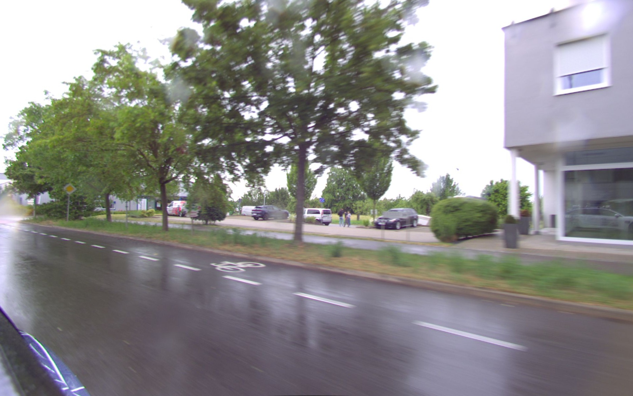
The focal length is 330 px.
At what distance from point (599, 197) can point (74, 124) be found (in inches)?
709

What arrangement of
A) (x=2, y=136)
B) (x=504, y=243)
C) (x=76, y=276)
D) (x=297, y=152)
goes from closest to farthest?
(x=297, y=152)
(x=504, y=243)
(x=2, y=136)
(x=76, y=276)

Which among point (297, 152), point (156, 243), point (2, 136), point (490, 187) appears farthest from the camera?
point (490, 187)

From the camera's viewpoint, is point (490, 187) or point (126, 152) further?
point (490, 187)

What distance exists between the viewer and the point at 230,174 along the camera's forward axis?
13.6 m

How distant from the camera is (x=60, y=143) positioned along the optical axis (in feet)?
41.0

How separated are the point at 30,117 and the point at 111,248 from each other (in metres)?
10.7

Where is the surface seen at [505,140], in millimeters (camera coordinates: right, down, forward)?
(6288, -1773, 10685)

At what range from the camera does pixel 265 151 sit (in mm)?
10484

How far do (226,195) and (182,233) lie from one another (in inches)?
102

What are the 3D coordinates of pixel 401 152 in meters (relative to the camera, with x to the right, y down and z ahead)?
(2.74, -1.31, 10.03)

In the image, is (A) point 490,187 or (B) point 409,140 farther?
(A) point 490,187

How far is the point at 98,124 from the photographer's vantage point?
36.9ft

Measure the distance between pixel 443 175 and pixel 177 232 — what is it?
49146 mm

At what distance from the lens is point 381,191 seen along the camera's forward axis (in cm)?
2615

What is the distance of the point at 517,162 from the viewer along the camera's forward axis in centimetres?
1061

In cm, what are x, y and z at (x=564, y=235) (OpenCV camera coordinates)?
(930, 137, 1211)

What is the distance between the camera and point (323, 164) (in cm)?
1165

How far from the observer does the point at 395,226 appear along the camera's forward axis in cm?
2370

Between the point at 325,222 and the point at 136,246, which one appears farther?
the point at 325,222

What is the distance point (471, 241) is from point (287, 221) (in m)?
24.9

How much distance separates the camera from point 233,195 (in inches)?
590

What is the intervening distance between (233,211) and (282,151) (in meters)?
6.59
